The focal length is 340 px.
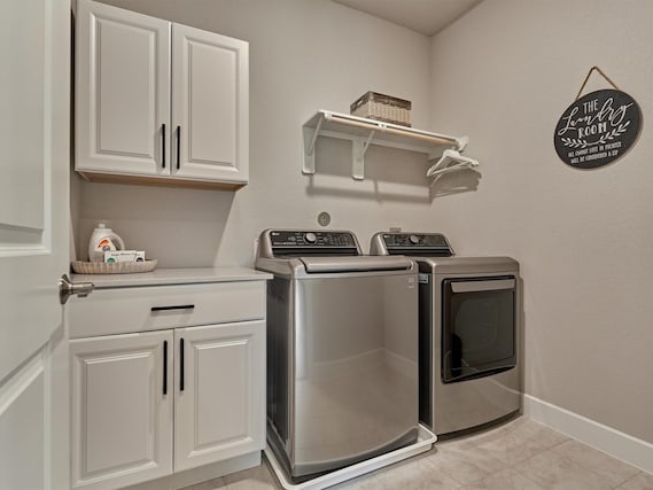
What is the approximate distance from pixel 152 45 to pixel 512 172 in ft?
7.01

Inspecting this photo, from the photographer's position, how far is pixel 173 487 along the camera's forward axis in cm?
148

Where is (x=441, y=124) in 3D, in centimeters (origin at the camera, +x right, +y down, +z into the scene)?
(93, -97, 274)

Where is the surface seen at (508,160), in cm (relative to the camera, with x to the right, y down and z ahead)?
(118, -55, 219)

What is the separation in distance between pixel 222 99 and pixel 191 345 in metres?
1.21

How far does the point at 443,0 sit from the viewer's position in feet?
7.89

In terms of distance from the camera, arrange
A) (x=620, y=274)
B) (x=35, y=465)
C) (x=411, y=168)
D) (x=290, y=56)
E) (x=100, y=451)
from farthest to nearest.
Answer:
1. (x=411, y=168)
2. (x=290, y=56)
3. (x=620, y=274)
4. (x=100, y=451)
5. (x=35, y=465)

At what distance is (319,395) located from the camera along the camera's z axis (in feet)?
4.97

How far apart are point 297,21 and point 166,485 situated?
2.73 meters

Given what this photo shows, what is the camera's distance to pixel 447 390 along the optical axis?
1808 millimetres

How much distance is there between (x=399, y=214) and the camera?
268 cm

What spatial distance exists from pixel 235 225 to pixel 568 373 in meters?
2.08

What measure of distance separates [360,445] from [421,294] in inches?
31.8

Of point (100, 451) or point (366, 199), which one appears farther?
point (366, 199)

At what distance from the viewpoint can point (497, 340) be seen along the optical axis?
6.54ft

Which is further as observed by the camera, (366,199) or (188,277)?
(366,199)

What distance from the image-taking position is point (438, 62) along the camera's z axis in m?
2.77

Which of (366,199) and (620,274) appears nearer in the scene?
(620,274)

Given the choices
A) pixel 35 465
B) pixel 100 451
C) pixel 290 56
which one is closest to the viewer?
pixel 35 465

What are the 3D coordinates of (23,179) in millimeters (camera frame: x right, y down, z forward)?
(-436, -94, 499)

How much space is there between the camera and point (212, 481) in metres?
1.54

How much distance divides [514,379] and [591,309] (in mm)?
603

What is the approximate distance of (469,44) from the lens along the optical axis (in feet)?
8.14
